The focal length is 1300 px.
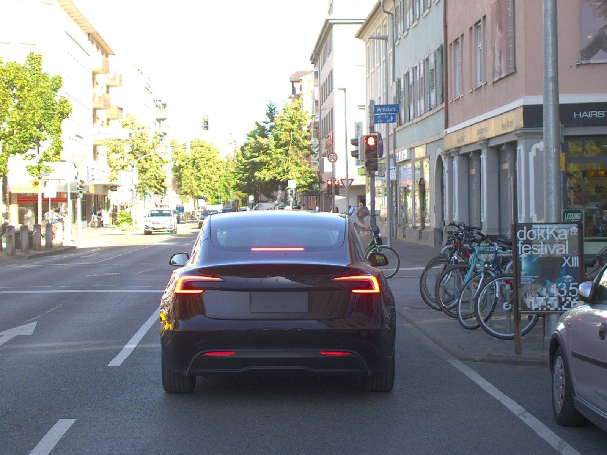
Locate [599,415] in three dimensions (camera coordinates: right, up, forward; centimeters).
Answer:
(182, -115, 804)

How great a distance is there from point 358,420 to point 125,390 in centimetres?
228

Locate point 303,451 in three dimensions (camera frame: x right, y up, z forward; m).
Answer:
(0.00, -1.39, 8.12)

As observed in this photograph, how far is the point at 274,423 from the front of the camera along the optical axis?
29.9 ft

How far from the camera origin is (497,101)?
120ft

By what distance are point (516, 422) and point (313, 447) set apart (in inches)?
67.1

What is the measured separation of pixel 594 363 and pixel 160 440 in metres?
2.81

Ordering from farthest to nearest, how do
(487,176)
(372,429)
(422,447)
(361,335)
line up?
(487,176) → (361,335) → (372,429) → (422,447)

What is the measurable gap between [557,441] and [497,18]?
29.4 m

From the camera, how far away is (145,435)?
8569 mm

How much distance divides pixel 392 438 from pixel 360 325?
1193 millimetres

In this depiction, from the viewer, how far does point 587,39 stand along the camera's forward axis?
1219 inches

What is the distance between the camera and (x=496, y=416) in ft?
30.4

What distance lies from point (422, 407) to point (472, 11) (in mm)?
32340

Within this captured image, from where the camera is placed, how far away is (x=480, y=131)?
128 ft

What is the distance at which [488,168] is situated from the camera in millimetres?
39170

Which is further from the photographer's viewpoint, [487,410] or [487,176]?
[487,176]

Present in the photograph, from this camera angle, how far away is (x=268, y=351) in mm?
9480

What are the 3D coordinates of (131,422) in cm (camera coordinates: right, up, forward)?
(-121, -136, 913)

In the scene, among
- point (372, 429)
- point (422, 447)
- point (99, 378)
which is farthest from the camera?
point (99, 378)

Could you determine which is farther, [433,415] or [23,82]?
[23,82]

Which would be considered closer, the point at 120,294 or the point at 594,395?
the point at 594,395

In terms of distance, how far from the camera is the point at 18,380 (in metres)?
11.2
